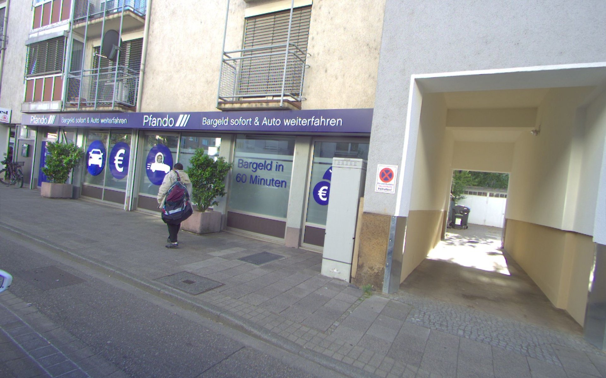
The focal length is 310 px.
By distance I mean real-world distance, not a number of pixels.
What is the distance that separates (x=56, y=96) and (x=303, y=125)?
10.1m

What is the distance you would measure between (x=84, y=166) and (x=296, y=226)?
9.00 metres

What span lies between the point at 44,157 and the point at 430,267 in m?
14.8

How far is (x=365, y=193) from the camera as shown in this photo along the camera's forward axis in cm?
502

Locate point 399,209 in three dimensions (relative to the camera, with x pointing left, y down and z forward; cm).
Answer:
(-139, 16, 454)

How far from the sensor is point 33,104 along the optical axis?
460 inches

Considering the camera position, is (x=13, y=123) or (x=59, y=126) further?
(x=13, y=123)

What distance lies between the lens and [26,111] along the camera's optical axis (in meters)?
11.9

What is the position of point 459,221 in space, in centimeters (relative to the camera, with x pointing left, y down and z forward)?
(-963, 146, 1935)

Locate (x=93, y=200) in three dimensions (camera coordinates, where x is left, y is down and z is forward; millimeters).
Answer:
(7332, 90, 10837)

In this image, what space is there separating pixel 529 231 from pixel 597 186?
4497 millimetres

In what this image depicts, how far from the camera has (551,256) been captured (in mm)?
5674

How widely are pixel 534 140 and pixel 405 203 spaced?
613 centimetres

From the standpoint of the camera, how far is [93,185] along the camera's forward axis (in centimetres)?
1162

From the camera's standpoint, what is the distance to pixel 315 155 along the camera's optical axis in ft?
23.2

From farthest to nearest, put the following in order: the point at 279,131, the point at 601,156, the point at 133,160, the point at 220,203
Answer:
the point at 133,160 > the point at 220,203 > the point at 279,131 > the point at 601,156

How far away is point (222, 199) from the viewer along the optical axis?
26.2 ft

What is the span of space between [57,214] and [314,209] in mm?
6720

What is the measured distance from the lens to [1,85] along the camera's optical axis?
48.0 feet

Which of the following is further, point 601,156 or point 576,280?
point 576,280

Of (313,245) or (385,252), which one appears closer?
(385,252)

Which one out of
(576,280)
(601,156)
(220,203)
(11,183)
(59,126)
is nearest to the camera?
(601,156)

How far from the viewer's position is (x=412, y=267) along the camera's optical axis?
6.26 m
